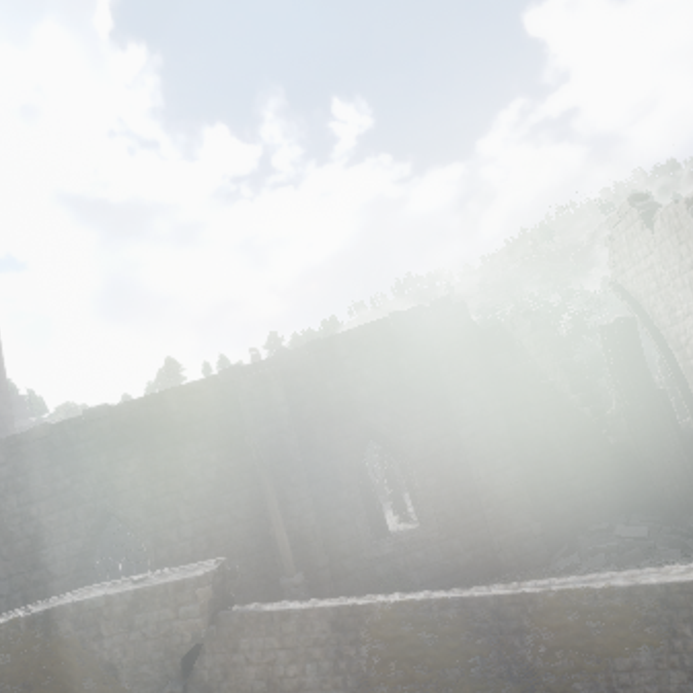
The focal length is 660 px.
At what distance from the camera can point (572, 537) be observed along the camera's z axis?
18051 millimetres

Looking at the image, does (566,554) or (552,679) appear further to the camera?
(566,554)

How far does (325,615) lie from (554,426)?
11491 millimetres

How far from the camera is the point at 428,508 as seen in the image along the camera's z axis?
18342 millimetres

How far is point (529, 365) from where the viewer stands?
1873 centimetres

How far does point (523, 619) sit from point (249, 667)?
344cm

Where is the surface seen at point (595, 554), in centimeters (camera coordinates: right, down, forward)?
(597, 488, 1648)

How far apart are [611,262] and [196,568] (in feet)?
38.6

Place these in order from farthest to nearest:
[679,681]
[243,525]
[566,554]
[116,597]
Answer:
[243,525] → [566,554] → [116,597] → [679,681]

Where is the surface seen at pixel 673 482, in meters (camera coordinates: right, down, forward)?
(8.30, 3.35, 17.20)

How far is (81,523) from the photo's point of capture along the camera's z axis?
18.5 metres

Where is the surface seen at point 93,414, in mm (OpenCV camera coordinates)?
(-7100, 1809, 18923)

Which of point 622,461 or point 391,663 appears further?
point 622,461

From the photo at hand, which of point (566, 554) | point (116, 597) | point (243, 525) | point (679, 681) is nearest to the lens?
point (679, 681)

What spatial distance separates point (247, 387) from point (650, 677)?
12.4 meters

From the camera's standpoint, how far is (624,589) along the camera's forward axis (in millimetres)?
8379

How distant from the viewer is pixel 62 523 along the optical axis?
18.6 meters

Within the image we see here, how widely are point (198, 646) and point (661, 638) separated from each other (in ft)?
19.3

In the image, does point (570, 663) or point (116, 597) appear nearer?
point (570, 663)

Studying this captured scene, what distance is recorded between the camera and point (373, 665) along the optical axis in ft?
28.2

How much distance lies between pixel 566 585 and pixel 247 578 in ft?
36.2

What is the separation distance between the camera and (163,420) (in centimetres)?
1890

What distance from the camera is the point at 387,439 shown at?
61.4 feet
